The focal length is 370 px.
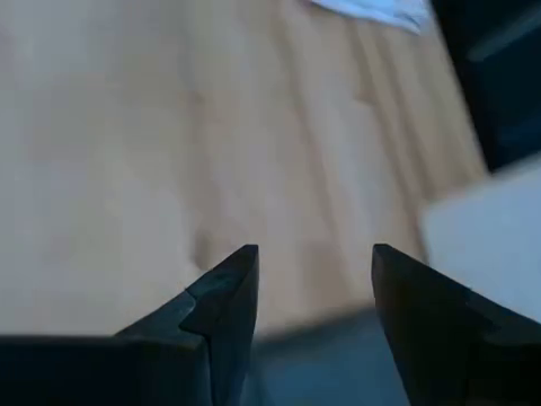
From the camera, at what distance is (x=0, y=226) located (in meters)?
0.22

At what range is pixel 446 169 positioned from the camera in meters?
0.46

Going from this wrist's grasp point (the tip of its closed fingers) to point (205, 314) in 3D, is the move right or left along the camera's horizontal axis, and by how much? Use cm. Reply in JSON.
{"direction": "left", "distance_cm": 2.6}

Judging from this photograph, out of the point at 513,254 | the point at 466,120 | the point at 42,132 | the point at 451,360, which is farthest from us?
the point at 466,120

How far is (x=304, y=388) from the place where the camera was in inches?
11.24

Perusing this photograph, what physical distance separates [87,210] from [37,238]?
32 mm

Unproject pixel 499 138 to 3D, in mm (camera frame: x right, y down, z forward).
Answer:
(340, -96, 526)

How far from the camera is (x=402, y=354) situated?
8.5 cm

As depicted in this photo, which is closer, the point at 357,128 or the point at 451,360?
the point at 451,360

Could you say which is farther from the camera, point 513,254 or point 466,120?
point 466,120

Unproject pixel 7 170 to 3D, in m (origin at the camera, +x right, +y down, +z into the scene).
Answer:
(-0.159, -0.019, 0.225)

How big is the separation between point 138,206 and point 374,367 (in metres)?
0.24

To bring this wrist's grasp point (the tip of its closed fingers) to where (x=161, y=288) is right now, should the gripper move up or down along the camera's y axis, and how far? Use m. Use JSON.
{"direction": "down", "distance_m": 0.039}

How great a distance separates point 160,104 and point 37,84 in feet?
0.26

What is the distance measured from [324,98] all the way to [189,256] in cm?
21.8

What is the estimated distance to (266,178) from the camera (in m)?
0.32

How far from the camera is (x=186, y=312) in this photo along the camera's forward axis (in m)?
0.07

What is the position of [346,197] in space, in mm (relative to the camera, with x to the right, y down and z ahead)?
(76, -5, 361)

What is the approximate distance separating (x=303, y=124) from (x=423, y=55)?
26.7 cm

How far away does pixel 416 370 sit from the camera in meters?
0.08

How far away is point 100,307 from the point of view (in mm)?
232

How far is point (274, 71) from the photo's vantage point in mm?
355

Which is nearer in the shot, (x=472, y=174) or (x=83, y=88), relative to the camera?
(x=83, y=88)

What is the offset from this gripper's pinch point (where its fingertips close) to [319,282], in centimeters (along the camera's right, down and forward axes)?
(2.8, 5.1, 21.1)

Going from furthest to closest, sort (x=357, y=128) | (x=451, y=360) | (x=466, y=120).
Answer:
(x=466, y=120)
(x=357, y=128)
(x=451, y=360)

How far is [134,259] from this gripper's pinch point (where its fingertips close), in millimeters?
177

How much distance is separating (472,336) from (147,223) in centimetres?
23.4
